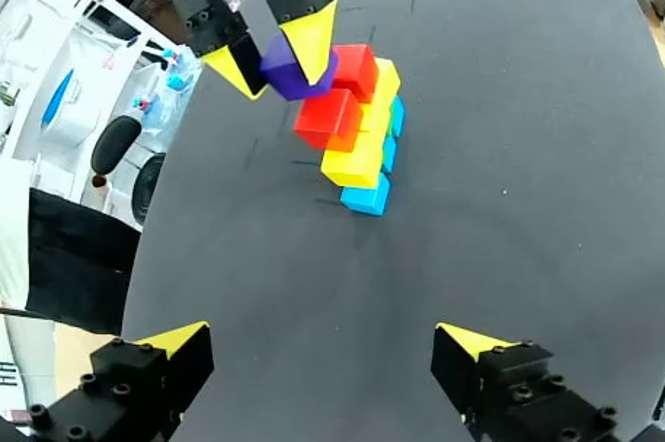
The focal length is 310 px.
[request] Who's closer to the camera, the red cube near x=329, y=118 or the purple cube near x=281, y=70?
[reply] The purple cube is closer.
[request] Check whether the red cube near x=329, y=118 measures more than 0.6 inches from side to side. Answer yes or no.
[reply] Yes.
